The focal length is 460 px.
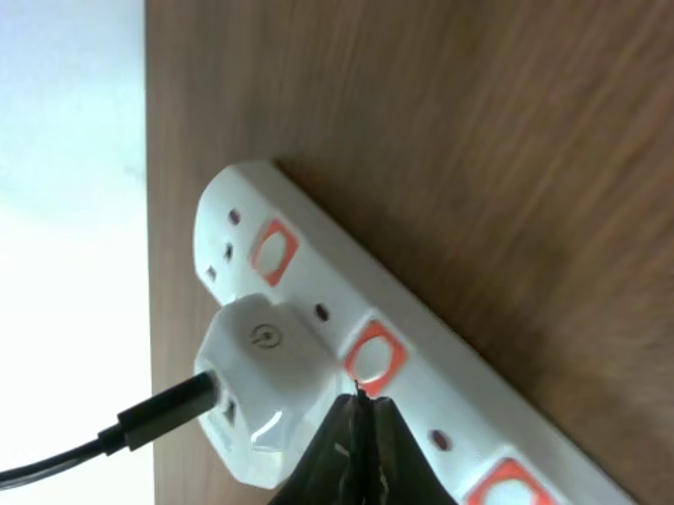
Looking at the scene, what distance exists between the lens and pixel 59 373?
371 mm

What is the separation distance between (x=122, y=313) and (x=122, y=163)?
0.457 ft

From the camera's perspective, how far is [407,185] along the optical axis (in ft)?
0.471

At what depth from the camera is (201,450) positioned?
0.408 m

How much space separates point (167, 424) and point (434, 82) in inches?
5.02

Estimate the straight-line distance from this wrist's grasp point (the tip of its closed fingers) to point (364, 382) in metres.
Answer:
0.052

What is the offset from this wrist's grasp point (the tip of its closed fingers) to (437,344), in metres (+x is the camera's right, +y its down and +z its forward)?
(0.025, -0.007, 0.043)

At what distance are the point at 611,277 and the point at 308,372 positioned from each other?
3.52 inches

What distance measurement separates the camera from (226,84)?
204mm

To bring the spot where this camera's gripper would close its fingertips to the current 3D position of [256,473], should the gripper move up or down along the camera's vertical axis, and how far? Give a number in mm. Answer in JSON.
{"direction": "down", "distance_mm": 41}

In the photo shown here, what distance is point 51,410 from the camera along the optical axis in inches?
15.46

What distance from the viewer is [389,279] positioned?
0.502 ft

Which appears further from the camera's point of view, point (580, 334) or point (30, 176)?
point (30, 176)

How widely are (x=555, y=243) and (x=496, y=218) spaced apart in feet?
0.057

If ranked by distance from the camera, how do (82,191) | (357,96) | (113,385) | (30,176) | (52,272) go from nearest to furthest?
(357,96) < (30,176) < (82,191) < (52,272) < (113,385)

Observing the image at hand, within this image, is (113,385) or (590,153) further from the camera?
(113,385)

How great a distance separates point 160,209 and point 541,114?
0.845 feet

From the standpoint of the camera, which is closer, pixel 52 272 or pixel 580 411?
pixel 580 411

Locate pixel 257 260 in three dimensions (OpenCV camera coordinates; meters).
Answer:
(-0.029, 0.003, 0.174)

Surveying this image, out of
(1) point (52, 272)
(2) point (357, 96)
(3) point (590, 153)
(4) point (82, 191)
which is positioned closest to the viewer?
(3) point (590, 153)

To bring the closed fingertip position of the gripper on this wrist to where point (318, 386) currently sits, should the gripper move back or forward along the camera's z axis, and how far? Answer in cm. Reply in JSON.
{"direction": "forward", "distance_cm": 4.9}

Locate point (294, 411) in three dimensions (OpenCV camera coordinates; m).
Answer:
(-0.013, 0.049, 0.141)

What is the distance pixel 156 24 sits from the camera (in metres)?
0.235

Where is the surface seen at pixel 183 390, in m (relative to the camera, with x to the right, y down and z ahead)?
(-0.047, 0.043, 0.143)

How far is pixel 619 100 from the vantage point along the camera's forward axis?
0.092m

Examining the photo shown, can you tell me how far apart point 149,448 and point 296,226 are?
49.9cm

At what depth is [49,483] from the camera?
0.460 metres
